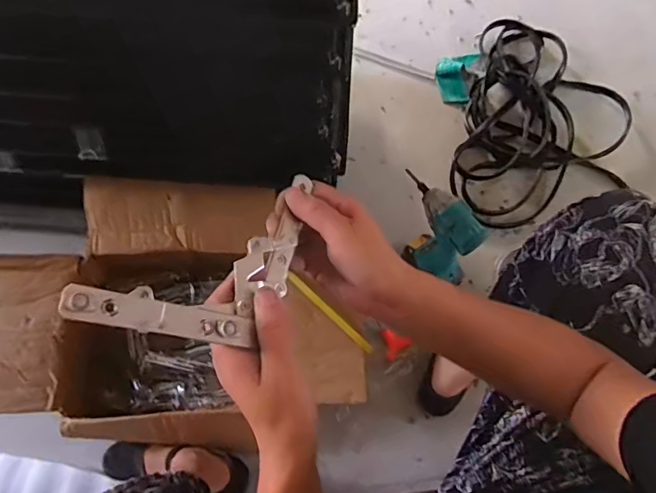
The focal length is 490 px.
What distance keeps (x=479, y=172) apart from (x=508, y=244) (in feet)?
0.59

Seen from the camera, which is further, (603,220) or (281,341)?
(603,220)

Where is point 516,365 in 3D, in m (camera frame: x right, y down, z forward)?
(0.163, 0.102, 0.421)

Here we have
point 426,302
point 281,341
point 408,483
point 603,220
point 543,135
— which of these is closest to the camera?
point 281,341

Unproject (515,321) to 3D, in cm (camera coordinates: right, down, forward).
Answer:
(16.1, 6.4, 42.1)

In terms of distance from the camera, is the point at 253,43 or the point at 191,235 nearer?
the point at 253,43

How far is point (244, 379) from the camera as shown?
32.7 cm

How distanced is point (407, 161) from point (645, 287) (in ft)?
2.32

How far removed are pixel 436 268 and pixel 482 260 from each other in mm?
148

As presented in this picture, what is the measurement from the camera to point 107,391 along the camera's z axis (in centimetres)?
89.3

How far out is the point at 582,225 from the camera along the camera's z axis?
59.6cm

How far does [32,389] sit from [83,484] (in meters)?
0.19

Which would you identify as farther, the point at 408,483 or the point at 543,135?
the point at 543,135

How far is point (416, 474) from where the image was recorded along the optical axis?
2.909ft

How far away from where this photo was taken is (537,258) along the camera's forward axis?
64.8 cm

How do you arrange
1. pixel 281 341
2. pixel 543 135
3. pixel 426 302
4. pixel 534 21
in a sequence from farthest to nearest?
pixel 534 21, pixel 543 135, pixel 426 302, pixel 281 341

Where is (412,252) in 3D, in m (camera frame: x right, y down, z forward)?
(0.172, 0.013, 0.992)

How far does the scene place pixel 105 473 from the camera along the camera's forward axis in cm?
83.1

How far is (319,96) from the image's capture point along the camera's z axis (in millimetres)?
645

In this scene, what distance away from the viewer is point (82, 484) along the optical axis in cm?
82.5

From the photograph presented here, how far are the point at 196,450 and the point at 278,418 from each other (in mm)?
546

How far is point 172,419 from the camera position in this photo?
0.80m

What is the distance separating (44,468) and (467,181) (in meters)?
1.01
